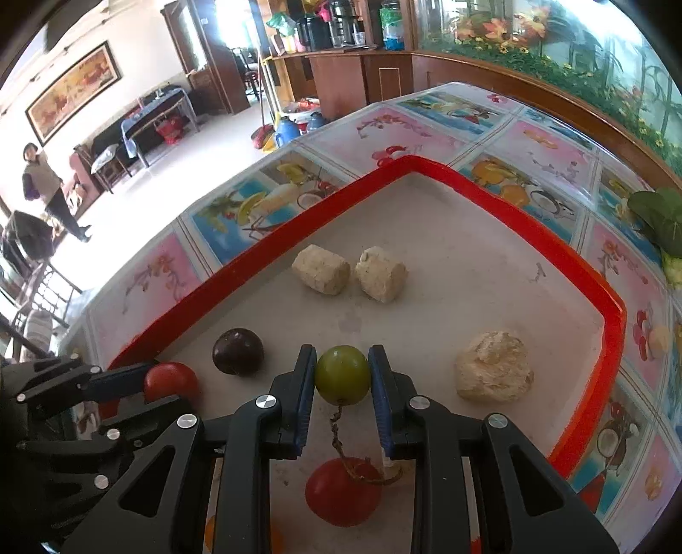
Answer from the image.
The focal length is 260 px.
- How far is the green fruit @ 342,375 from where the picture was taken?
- Approximately 4.1 inches.
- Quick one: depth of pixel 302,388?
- Approximately 3.5 inches.
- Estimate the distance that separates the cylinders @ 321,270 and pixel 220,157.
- Approximately 96.1 inches.
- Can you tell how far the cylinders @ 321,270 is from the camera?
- Approximately 5.5 inches.
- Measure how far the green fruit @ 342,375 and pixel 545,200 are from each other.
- Approximately 9.2 inches.
